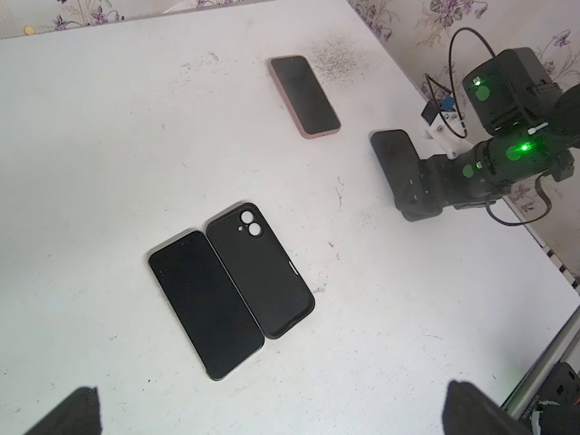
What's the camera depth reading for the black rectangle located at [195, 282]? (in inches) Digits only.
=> 15.7
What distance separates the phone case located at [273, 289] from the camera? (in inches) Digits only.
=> 16.8
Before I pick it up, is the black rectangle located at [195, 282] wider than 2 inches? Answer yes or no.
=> Yes.
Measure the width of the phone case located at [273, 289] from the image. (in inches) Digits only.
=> 2.9
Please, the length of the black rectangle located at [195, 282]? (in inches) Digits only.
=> 5.7
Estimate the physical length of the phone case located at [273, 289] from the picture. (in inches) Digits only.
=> 6.0
